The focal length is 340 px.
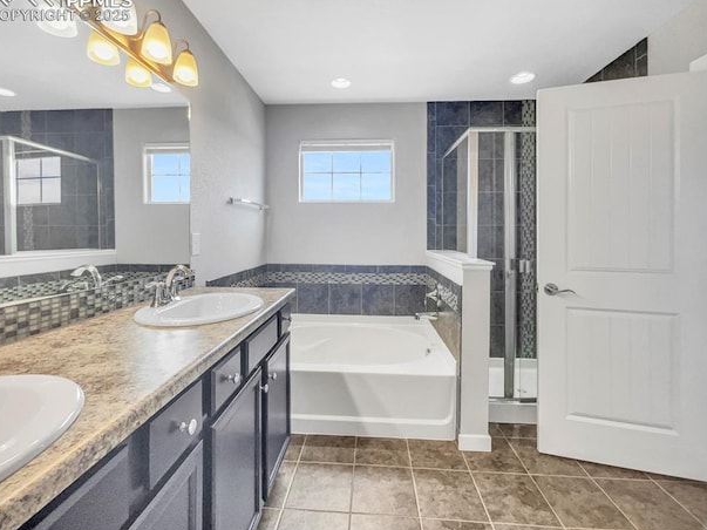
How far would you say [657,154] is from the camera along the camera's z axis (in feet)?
5.49

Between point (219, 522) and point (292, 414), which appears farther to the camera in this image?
point (292, 414)

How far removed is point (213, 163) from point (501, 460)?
2.40m

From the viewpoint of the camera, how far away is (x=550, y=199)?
1.85 meters

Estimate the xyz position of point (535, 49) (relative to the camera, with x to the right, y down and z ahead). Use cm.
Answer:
(120, -142, 221)

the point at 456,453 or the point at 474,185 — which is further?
the point at 474,185

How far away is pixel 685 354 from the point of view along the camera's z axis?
1666mm

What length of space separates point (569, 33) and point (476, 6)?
0.70 m

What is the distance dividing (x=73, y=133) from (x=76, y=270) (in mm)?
465

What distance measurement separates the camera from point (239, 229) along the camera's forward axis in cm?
259

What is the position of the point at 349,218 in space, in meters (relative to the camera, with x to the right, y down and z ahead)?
(-0.03, -0.43, 3.19)

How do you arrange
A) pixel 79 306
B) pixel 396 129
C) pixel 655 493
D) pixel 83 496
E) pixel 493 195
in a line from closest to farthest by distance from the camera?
1. pixel 83 496
2. pixel 79 306
3. pixel 655 493
4. pixel 493 195
5. pixel 396 129

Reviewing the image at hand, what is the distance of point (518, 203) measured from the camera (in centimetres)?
243

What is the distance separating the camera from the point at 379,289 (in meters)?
3.17

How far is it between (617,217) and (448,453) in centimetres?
156

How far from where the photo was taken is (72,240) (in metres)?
1.19

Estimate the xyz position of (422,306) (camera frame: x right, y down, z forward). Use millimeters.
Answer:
(636, 378, 3128)

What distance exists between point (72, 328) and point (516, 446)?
7.27 feet

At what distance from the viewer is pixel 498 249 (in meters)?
2.49

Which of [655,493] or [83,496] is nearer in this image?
[83,496]

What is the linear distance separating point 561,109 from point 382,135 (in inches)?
63.7

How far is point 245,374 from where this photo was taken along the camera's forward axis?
1172 mm

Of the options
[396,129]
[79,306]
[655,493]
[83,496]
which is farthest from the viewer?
[396,129]
